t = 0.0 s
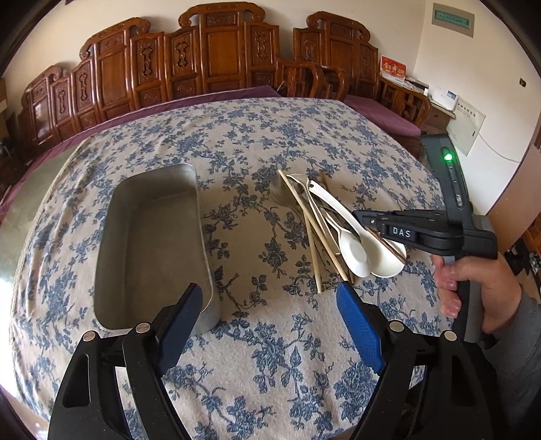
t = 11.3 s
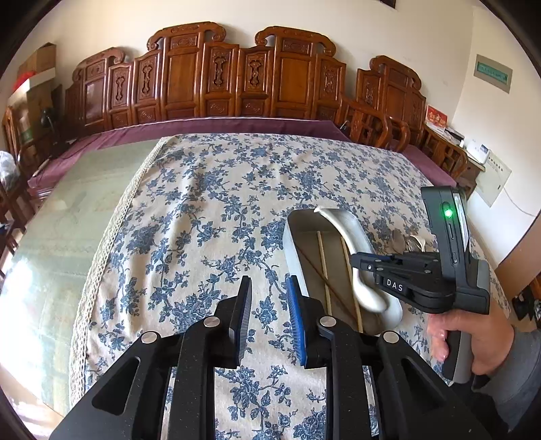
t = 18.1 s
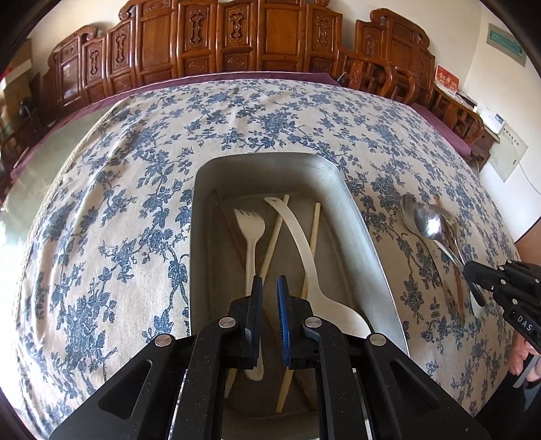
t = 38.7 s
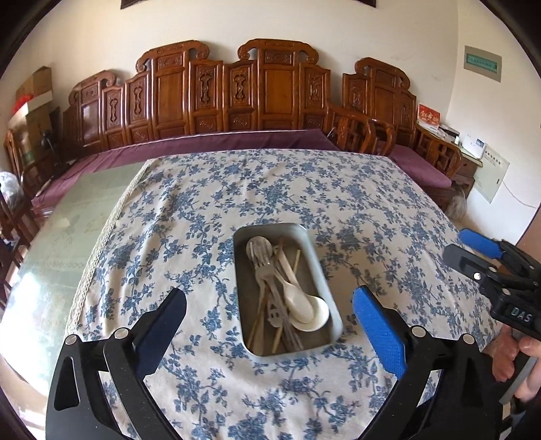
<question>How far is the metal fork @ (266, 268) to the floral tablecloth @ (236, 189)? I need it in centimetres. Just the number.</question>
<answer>26.3</answer>
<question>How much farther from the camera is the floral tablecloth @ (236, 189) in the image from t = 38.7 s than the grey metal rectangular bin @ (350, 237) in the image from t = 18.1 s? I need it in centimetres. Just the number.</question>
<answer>35.1</answer>
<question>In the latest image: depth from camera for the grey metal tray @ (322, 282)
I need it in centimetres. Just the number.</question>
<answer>28.0</answer>
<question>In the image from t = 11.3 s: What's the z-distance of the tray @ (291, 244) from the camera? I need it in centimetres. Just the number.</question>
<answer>28.3</answer>
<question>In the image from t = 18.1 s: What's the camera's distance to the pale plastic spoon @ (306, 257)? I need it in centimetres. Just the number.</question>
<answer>16.0</answer>
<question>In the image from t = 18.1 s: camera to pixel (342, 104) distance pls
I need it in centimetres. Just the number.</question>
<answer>40.5</answer>
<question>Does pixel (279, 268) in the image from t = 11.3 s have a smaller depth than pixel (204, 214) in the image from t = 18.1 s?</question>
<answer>No</answer>
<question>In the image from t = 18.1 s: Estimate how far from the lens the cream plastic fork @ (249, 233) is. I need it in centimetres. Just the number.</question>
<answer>18.6</answer>
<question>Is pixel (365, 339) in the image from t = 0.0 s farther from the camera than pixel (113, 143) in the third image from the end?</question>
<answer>No</answer>
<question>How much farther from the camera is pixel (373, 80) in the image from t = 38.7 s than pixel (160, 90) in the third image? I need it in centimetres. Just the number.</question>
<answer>65.4</answer>
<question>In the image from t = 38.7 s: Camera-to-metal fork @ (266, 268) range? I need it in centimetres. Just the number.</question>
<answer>31.8</answer>
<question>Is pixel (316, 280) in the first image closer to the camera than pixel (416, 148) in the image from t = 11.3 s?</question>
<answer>Yes</answer>
